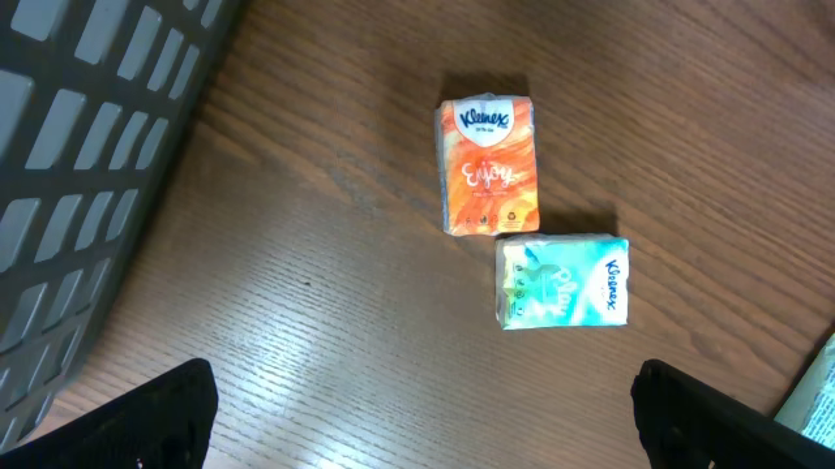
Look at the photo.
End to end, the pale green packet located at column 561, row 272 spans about 0.074 m.
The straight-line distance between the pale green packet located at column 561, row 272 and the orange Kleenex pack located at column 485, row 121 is 0.094 m.
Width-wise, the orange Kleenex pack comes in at 0.054 m.
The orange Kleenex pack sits 0.229 m from the camera.
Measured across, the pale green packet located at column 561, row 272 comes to 0.051 m.
